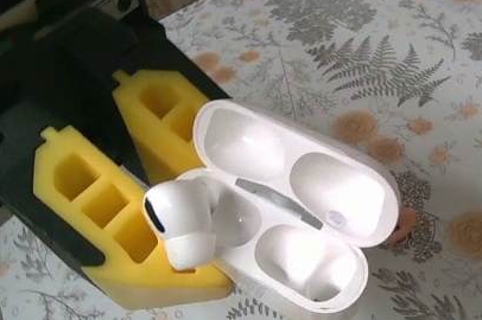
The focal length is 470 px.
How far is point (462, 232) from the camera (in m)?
0.325
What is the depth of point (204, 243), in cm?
11.7
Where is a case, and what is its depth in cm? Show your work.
Location: (299, 200)
Edges: (186, 172), (364, 254)
Span in the image = √((364 - 186)² + (254 - 172)²) = 196 px
True span ≈ 5.3 cm
Distance from the camera = focal length · true span / span in the image = 470 · 5.3 / 196 = 12.7 cm
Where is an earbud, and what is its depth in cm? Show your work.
Location: (176, 206)
Edges: (172, 180), (188, 267)
Span in the image = √((188 - 172)² + (267 - 180)²) = 88 px
True span ≈ 2.2 cm
Distance from the camera = focal length · true span / span in the image = 470 · 2.2 / 88 = 11.8 cm
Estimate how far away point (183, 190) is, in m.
0.116
